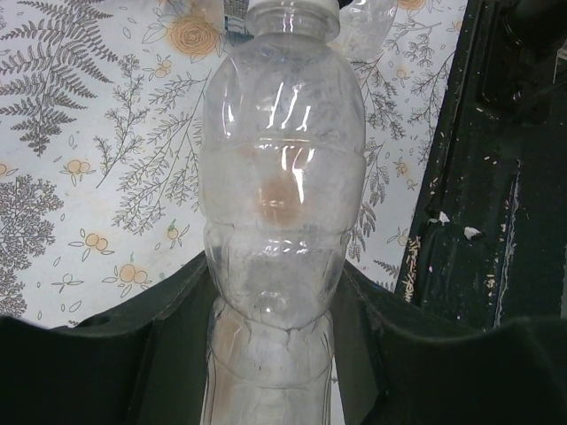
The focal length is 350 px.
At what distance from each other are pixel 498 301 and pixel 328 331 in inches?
9.65

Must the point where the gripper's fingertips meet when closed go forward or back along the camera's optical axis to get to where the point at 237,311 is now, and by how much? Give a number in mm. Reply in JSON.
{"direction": "back", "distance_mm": 50}

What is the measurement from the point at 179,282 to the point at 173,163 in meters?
0.194

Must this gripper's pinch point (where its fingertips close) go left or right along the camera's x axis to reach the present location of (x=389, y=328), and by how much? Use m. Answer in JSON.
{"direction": "right", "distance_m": 0.024}

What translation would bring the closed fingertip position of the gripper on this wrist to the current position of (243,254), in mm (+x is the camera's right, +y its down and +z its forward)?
(-8, -7, -53)

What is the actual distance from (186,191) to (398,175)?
0.179 meters

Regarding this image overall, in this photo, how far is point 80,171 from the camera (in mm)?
267

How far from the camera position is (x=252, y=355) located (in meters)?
0.097

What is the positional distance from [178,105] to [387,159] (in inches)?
7.26

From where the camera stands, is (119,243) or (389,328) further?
(119,243)

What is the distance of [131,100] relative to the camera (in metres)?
0.286

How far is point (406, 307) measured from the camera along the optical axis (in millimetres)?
87

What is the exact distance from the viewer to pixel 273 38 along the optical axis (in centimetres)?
11.0

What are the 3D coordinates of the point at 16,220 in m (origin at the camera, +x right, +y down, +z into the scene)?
(-0.191, 0.004, 0.253)

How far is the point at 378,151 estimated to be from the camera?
0.993 ft

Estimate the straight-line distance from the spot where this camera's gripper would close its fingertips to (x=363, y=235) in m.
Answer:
0.151

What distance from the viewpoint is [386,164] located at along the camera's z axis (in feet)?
0.988

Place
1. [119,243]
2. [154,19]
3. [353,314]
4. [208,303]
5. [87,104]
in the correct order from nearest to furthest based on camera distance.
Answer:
[353,314] < [208,303] < [119,243] < [87,104] < [154,19]

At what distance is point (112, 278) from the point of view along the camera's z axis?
9.89 inches

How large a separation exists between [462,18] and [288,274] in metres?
0.387

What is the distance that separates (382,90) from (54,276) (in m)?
0.310

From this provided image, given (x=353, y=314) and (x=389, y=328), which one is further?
(x=353, y=314)

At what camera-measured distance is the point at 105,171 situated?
0.884 feet

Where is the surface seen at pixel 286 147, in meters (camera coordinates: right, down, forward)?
(0.003, -0.018, 0.094)

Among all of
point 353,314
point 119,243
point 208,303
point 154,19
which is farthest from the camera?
point 154,19

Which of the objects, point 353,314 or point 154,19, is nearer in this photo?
point 353,314

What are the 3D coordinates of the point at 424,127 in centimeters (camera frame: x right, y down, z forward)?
(13.5, -8.0, 31.5)
